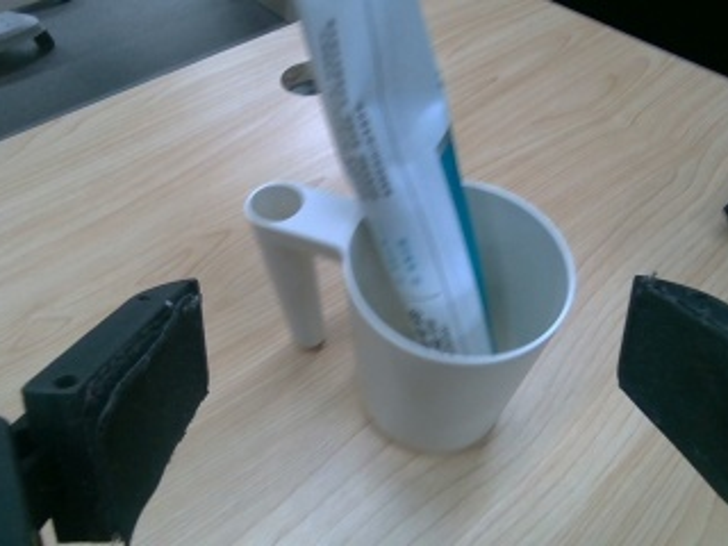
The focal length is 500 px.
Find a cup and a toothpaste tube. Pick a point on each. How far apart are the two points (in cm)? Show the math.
Cup: at (437, 394), depth ≈ 16.5 cm
Toothpaste tube: at (367, 35), depth ≈ 13.0 cm
Gap in the image plane ≈ 10.6 cm
Depth gap = 16.5 - 13.0 = 3.5 cm
Straight-line distance = √(gap in the image plane² + depth gap²) = √(10.6² + 3.5²) = 11.2 cm
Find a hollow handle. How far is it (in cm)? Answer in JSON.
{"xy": [303, 219], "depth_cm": 18.0}
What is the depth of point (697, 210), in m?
0.303
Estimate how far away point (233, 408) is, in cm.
23.6
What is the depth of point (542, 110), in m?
0.365
